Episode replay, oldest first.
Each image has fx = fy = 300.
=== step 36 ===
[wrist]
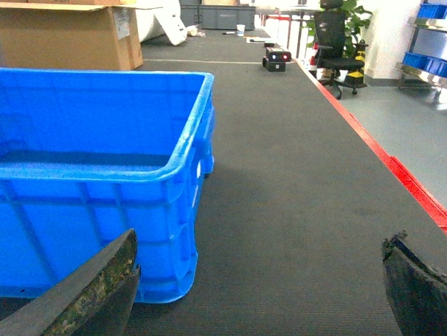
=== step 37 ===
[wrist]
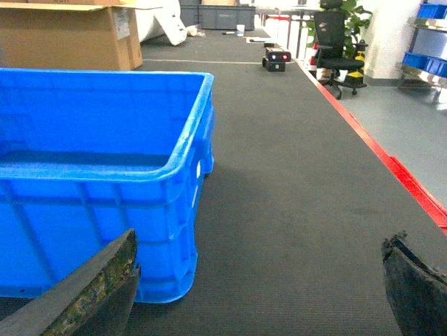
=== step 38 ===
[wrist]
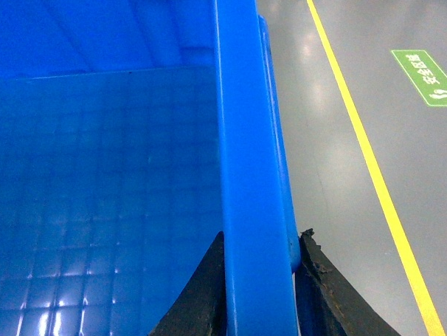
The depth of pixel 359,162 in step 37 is 59.7 cm.
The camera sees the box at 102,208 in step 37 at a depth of 25.1 cm.
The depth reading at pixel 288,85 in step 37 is 108.6 cm.
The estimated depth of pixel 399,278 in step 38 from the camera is 109.6 cm.
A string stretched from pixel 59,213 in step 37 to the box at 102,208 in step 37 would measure 3.8 cm.
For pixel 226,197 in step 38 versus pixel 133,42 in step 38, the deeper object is pixel 133,42 in step 38.
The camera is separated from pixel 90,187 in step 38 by 25.1 cm.
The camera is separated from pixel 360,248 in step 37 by 39.1 cm.
